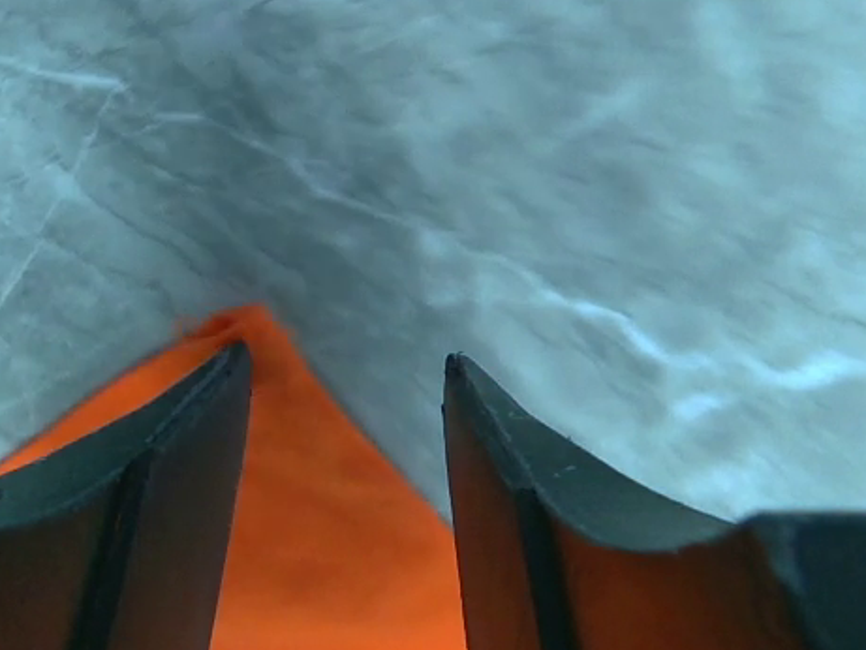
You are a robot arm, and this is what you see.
The Euclidean distance from the gripper fingertips to the pinched orange cloth at (337, 628) is 9 centimeters.
